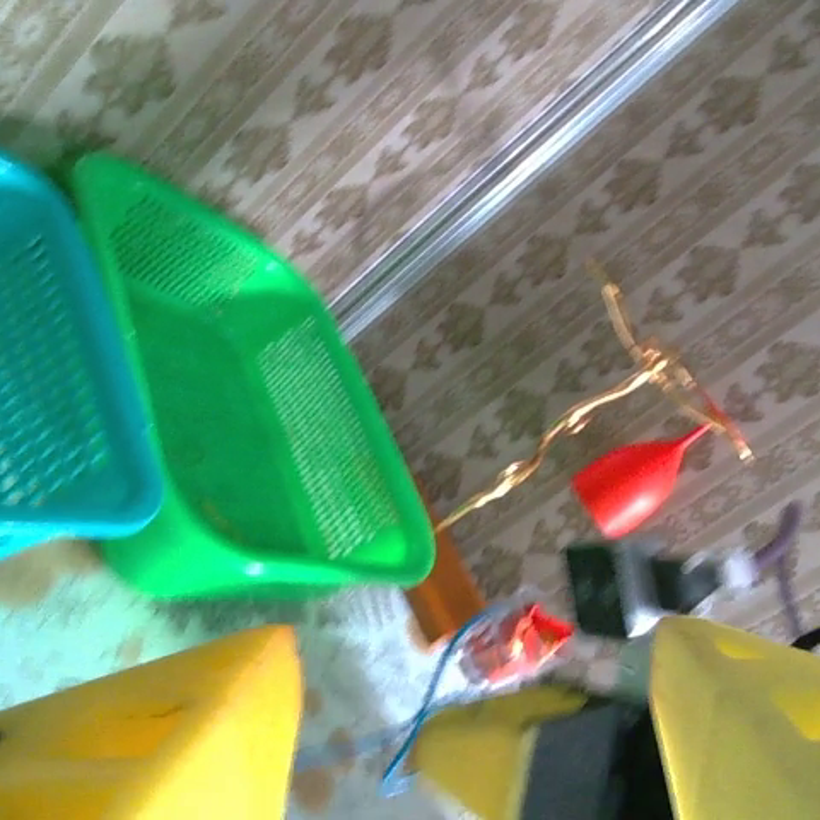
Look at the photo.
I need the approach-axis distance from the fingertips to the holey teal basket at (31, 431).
Roughly 9.5 in ahead of the tips.
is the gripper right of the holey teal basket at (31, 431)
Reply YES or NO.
YES
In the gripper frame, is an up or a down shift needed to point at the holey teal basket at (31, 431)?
It's down in the gripper's frame.
